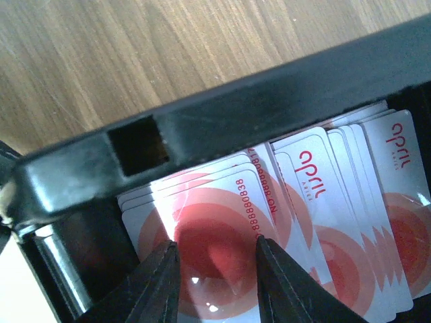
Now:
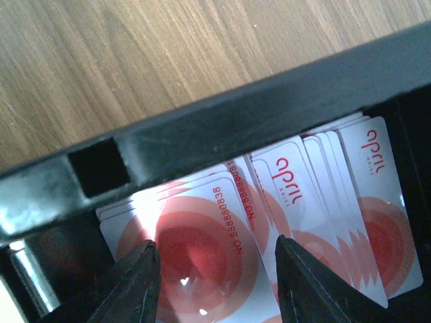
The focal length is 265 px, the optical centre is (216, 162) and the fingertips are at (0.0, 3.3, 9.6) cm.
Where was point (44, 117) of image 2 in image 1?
[85, 107]
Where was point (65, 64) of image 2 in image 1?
[107, 56]
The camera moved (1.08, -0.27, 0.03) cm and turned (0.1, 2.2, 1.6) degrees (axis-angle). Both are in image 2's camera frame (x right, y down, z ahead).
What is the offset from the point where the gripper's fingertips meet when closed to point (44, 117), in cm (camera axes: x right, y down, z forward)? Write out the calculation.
Match in image 1: (85, 107)
Lens distortion: small
Without the rotation = (85, 107) rotated by (-0.1, -2.2, -1.6) degrees = (71, 110)
Parallax in x = 71 − 44 = 27 px
Pixels from centre = 71 − 216 = -145 px
Depth = (focal length × move right − pixels from centre × move ahead) / parallax = (265 × 1.08 − (-145) × 0.03) / 27 = (286.2 − (-4.35)) / 27 = 290.55 / 27 = 10.8 cm
Right of the camera = (x − centre x) × depth / focal length = (44 − 216) × 10.8 / 265 = -7.0 cm
Down from the camera = (y − centre y) × depth / focal length = (117 − 162) × 10.8 / 265 = -1.8 cm
Offset = (right, down, depth) − fingertips = (-7.0, -1.8, 10.8) − (0.0, 3.3, 9.6) = (-7.0, -5.1, 1.2) cm
Would the fingertips close on that exact spot? no
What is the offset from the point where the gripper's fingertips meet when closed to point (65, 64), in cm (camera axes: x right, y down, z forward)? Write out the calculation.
Match in image 1: (107, 56)
Lens distortion: small
Without the rotation = (107, 56) rotated by (-0.1, -2.2, -1.6) degrees = (92, 58)
Parallax in x = 92 − 65 = 27 px
Pixels from centre = 92 − 216 = -124 px
Depth = (focal length × move right − pixels from centre × move ahead) / parallax = (265 × 1.08 − (-124) × 0.03) / 27 = (286.2 − (-3.72)) / 27 = 289.92 / 27 = 10.7 cm
Right of the camera = (x − centre x) × depth / focal length = (65 − 216) × 10.7 / 265 = -6.1 cm
Down from the camera = (y − centre y) × depth / focal length = (64 − 162) × 10.7 / 265 = -4.0 cm
Offset = (right, down, depth) − fingertips = (-6.1, -4.0, 10.7) − (0.0, 3.3, 9.6) = (-6.1, -7.3, 1.1) cm
Would the fingertips close on that exact spot? no
